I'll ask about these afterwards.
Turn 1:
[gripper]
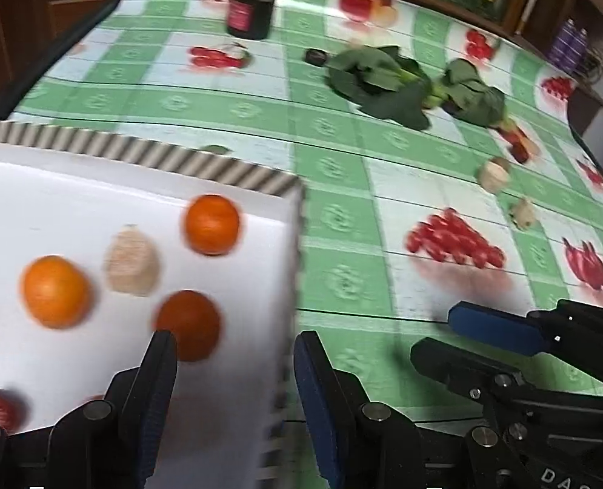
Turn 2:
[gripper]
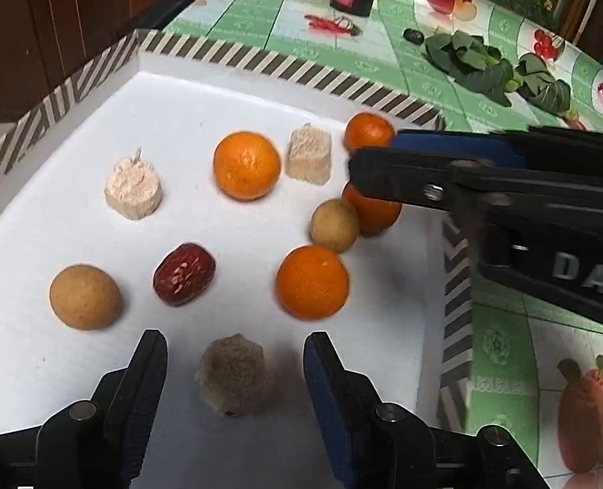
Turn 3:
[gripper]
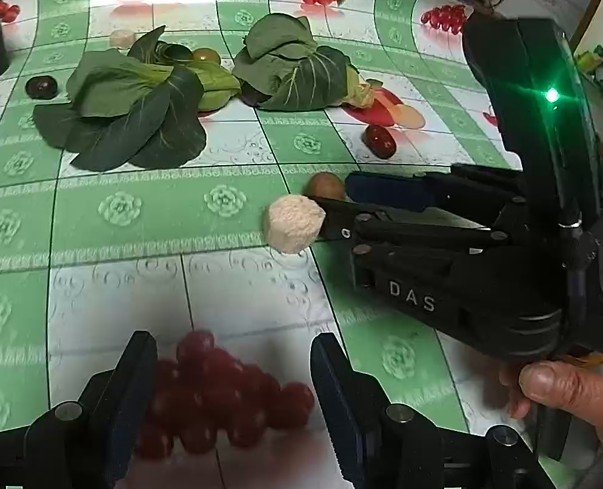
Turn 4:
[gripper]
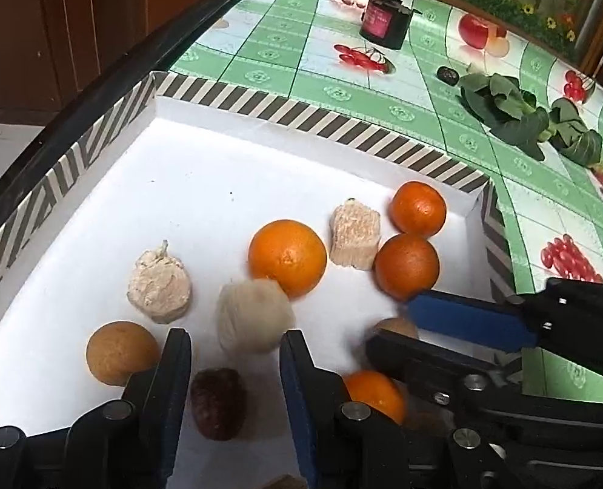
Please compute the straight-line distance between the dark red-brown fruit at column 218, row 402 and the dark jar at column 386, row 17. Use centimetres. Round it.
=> Estimated: 44 cm.
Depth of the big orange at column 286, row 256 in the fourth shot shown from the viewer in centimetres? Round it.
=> Looks like 15 cm.
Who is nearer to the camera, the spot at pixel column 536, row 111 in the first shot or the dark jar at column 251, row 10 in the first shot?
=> Pretty sure it's the dark jar at column 251, row 10 in the first shot.
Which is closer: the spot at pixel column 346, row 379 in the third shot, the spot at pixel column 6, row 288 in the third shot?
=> Closer: the spot at pixel column 346, row 379 in the third shot
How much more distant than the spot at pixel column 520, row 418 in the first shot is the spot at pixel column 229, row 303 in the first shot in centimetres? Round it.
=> 8 cm more distance.
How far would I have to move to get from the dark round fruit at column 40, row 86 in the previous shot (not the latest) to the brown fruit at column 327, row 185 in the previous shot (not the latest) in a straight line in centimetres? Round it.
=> Roughly 22 cm in a straight line.
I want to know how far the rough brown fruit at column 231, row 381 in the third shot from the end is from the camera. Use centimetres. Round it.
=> 12 cm or so.
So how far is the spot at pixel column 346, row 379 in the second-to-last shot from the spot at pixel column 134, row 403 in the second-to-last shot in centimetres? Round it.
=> About 6 cm, straight-line.
